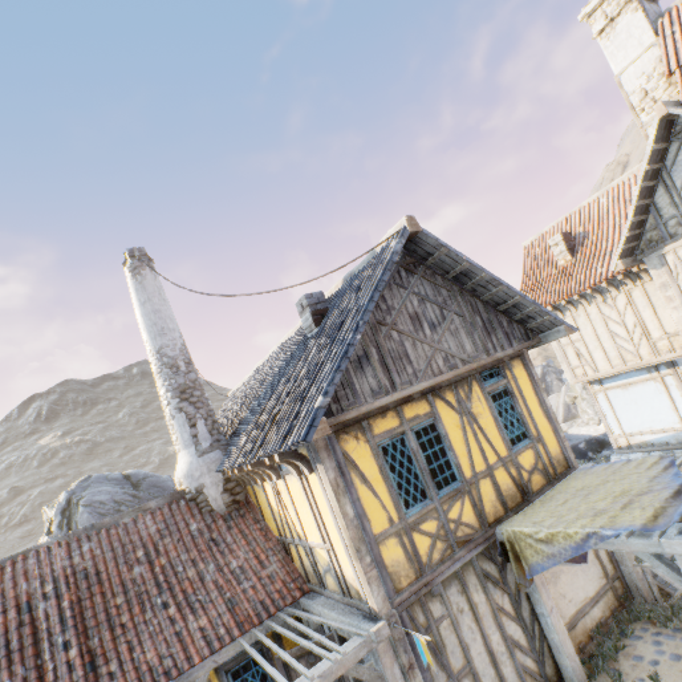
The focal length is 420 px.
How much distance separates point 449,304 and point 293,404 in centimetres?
387

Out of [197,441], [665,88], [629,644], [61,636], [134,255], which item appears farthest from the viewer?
[665,88]

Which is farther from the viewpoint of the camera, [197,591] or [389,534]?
[197,591]

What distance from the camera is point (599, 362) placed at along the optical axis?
48.2 ft

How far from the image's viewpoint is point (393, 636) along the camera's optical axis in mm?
6137

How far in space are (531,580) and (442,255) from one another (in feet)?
20.0

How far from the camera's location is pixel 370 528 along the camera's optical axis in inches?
257

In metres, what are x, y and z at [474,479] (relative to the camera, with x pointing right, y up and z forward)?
(2.51, -2.63, 7.81)

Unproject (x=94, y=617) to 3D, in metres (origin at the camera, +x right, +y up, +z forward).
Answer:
(-4.59, -5.18, 7.63)

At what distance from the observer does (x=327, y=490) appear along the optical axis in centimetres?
665

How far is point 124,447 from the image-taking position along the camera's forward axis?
3115 inches

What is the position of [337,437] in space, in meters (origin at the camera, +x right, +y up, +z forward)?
(-0.05, -1.59, 6.84)

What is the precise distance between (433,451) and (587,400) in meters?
42.3

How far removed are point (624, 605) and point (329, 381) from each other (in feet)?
27.2

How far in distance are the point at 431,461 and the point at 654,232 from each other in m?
9.45

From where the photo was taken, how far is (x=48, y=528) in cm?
1483

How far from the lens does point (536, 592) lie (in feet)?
23.6

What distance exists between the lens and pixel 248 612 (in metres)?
7.83

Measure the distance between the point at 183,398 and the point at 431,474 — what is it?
253 inches

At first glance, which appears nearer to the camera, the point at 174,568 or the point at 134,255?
the point at 174,568

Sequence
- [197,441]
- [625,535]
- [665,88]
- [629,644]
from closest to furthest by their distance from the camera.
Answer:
[625,535] < [629,644] < [197,441] < [665,88]

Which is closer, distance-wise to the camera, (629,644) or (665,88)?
(629,644)

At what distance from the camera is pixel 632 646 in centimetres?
755
